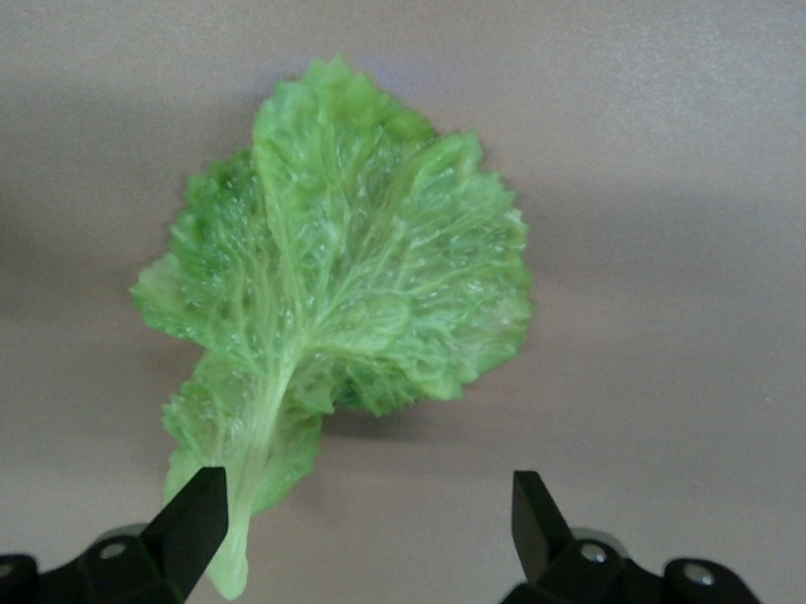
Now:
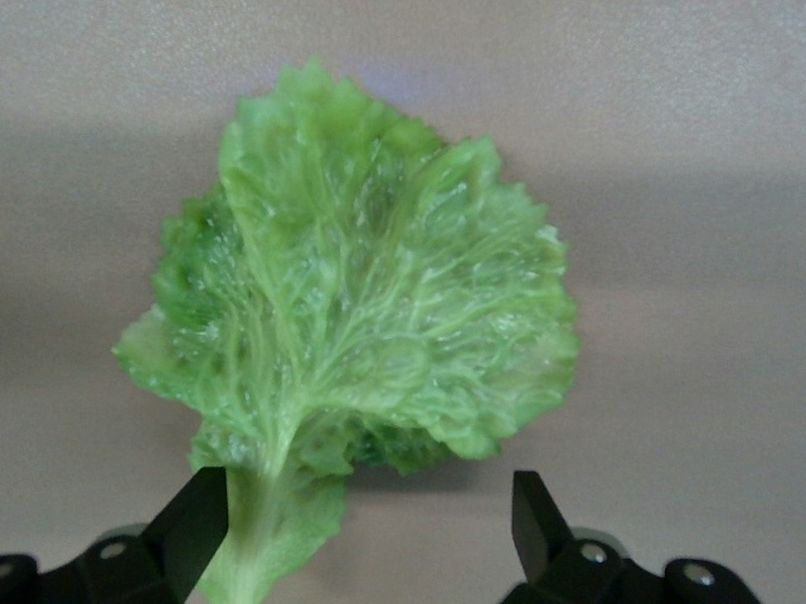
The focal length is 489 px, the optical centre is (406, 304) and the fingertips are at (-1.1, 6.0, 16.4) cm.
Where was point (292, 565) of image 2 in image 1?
[270, 501]
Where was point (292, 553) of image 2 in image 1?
[272, 489]
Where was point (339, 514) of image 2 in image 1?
[314, 453]
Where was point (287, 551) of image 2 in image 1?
[268, 487]
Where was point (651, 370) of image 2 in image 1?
[589, 337]
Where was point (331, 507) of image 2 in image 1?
[309, 447]
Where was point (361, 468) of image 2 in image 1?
[341, 410]
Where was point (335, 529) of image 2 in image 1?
[309, 467]
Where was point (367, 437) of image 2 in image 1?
[348, 382]
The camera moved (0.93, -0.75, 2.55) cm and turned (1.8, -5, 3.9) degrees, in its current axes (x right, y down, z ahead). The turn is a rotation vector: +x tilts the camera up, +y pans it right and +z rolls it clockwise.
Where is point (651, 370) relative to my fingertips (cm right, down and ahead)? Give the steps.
Match in image 1: (589, 337)
Lens distortion: small
With the camera's turn undone = (589, 337) rotated by (-1.8, 5, -3.9) degrees = (642, 339)
Disparity in y = 339 - 370 = -31 px
Pixels from centre = 339 - 304 = 35 px
Depth = (focal length * move down - pixels from centre * move ahead) / disparity = (489 * (-0.75) - 35 * 2.55) / (-31) = (-366.75 - 89.25) / (-31) = -456 / (-31) = 14.7 cm
Right of the camera = (x - centre x) * depth / focal length = (651 - 406) * 14.7 / 489 = 7.4 cm
Down from the camera = (y - centre y) * depth / focal length = (370 - 304) * 14.7 / 489 = 2.0 cm
Offset = (right, down, depth) - fingertips = (7.4, 2.0, 14.7) - (-1.1, 6.0, 16.4) = (8.5, -4.0, -1.7) cm
Between the fingers? no
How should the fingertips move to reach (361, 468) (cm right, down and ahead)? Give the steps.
Match in image 1: (341, 410)
Lens distortion: small
With the camera's turn undone = (341, 410) rotated by (-1.8, 5, -3.9) degrees = (392, 428)
Disparity in y = 428 - 468 = -40 px
Pixels from centre = 428 - 304 = 124 px
Depth = (focal length * move down - pixels from centre * move ahead) / disparity = (489 * (-0.75) - 124 * 2.55) / (-40) = (-366.75 - 316.2) / (-40) = -682.95 / (-40) = 17.1 cm
Right of the camera = (x - centre x) * depth / focal length = (361 - 406) * 17.1 / 489 = -1.6 cm
Down from the camera = (y - centre y) * depth / focal length = (468 - 304) * 17.1 / 489 = 5.7 cm
Offset = (right, down, depth) - fingertips = (-1.6, 5.7, 17.1) - (-1.1, 6.0, 16.4) = (-0.5, -0.3, 0.7) cm
Between the fingers? maybe
